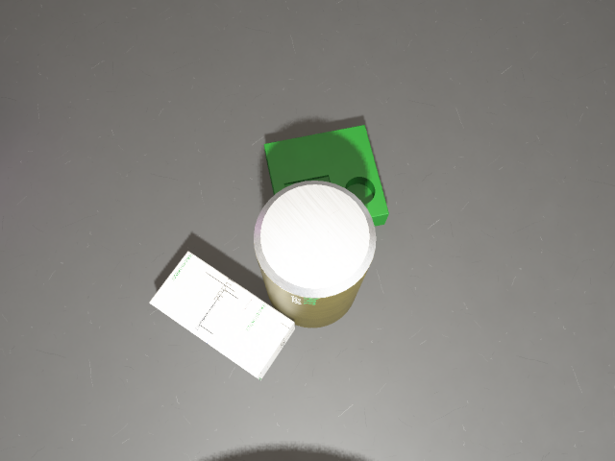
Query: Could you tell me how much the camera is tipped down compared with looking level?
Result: 72 degrees
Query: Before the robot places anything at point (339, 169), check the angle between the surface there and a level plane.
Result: 0 degrees
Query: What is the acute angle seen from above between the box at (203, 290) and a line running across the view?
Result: 34 degrees
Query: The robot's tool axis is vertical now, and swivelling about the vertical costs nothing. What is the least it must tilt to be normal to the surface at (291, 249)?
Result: 0 degrees
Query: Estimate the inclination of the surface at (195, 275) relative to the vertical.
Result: 90 degrees
